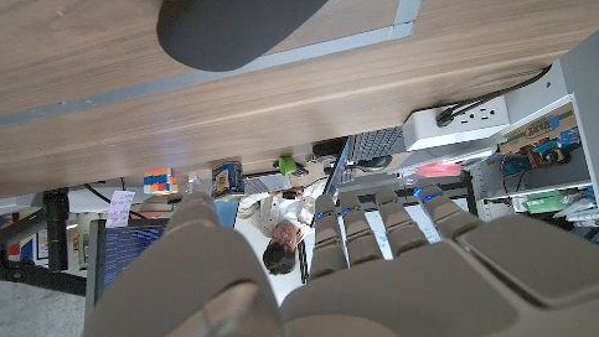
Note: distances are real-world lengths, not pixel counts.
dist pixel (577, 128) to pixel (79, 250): 2206 millimetres.
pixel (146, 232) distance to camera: 742 millimetres.
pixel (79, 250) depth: 1109 millimetres.
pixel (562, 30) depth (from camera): 288 millimetres.
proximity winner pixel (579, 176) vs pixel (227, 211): Pixel (227, 211).
